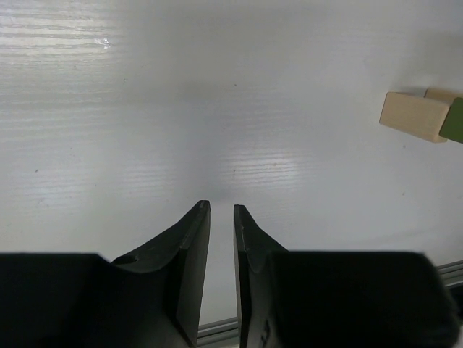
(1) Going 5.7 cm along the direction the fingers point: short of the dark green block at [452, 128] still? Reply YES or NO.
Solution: YES
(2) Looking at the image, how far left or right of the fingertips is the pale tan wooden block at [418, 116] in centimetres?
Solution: My estimate is 15.8 cm right.
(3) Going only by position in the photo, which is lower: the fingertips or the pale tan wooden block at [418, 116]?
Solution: The fingertips are lower in the photo.
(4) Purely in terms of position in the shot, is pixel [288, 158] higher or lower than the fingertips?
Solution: In the shot, pixel [288, 158] appears higher than the fingertips.
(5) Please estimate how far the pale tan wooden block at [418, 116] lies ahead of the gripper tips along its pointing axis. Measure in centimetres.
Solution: Still 10.4 cm.
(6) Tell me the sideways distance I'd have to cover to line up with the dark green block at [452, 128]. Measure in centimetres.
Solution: Just about 16.8 cm right.
